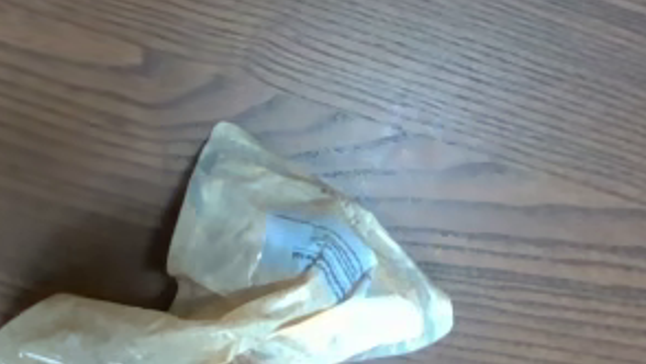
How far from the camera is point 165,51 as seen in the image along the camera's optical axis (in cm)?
34.0

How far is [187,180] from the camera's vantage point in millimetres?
343

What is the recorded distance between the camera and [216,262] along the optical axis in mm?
310

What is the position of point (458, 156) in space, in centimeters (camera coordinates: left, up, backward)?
(-6.6, 1.2, -36.7)

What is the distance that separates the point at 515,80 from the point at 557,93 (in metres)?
0.02

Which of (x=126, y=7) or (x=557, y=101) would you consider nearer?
(x=126, y=7)

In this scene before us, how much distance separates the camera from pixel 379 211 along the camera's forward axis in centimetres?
36.0

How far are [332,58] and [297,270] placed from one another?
113 millimetres

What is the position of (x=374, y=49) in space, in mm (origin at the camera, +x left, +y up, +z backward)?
(-24, 64, -358)

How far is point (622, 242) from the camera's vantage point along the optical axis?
384 millimetres

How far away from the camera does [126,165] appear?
1.107ft

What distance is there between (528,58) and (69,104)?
0.742ft

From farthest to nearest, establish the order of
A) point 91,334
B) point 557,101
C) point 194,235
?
1. point 557,101
2. point 194,235
3. point 91,334

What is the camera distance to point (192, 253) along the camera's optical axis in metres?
0.32

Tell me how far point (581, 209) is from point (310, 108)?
5.80 inches

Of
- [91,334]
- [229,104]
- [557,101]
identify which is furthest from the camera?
[557,101]

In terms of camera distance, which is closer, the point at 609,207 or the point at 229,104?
the point at 229,104

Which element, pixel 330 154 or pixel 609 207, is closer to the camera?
pixel 330 154

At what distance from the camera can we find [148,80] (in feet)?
1.11

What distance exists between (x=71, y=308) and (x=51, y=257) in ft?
0.18

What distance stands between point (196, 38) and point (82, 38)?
5.4cm

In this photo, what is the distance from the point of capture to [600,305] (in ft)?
1.26

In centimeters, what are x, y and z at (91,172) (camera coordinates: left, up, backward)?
(11.2, 0.5, -33.4)
